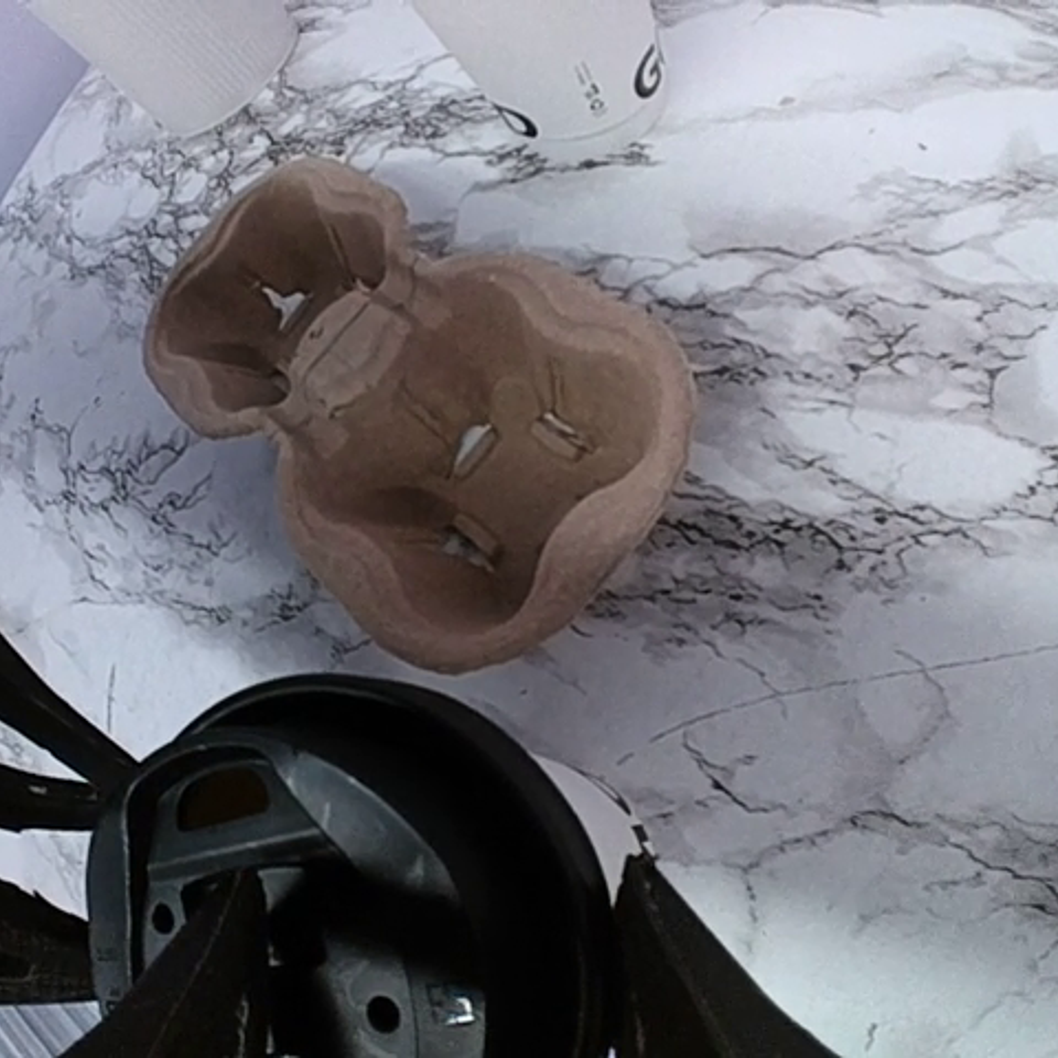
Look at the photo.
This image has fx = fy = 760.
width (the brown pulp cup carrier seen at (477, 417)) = 10.1 centimeters
